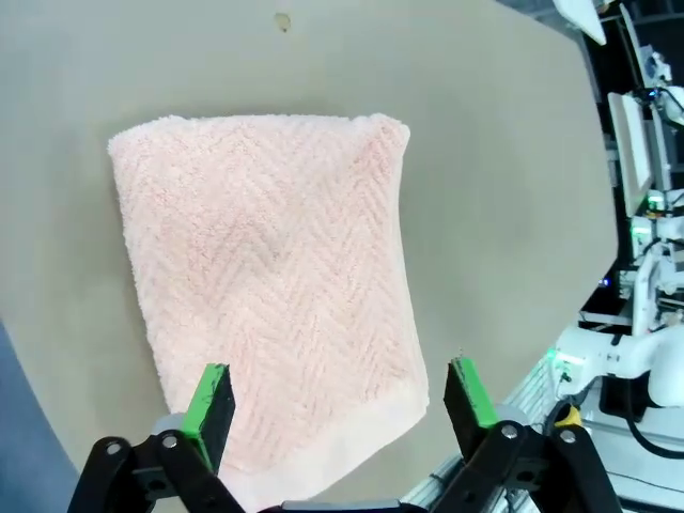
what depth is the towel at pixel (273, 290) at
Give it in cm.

Estimated at 22.7 cm.

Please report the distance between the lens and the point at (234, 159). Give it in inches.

Around 8.1 in.

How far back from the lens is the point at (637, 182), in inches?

About 64.0 in from the camera.

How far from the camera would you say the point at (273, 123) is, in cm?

About 21.9 cm.

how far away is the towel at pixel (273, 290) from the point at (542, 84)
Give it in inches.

My estimate is 25.1 in.

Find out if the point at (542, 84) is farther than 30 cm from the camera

Yes.

